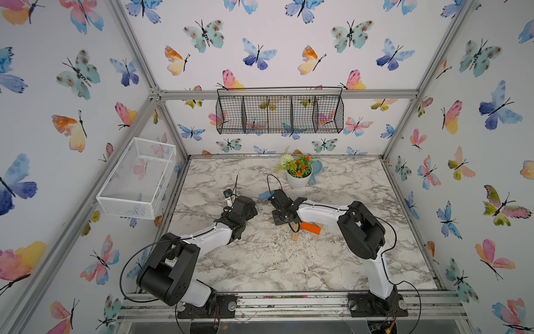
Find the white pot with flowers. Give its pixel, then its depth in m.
(299, 169), 0.991 m
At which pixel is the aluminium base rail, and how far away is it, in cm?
(261, 303), 76.4 cm
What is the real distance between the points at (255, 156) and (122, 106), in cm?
68.2
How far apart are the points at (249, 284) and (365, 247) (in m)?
0.492
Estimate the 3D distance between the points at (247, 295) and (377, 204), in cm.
72.4
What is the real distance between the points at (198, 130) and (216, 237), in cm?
75.1
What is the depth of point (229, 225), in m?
0.651
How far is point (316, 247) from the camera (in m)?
0.898
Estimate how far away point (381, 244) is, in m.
0.574
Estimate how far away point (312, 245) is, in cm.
90.6
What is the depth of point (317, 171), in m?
1.144
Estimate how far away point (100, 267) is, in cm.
67.7
